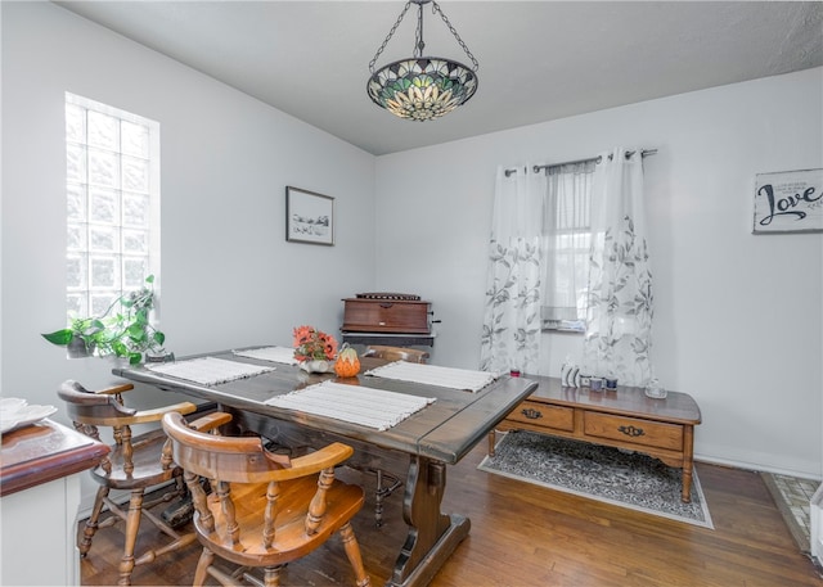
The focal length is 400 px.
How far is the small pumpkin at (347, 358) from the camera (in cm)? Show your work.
Edge pixels: (346, 343), (346, 378)
Actual span ≈ 17.6 cm
Apparent span = 378 − 343 = 35 px
Depth = focal length × actual span ÷ apparent span = 400 × 17.6 ÷ 35 = 201.1 cm
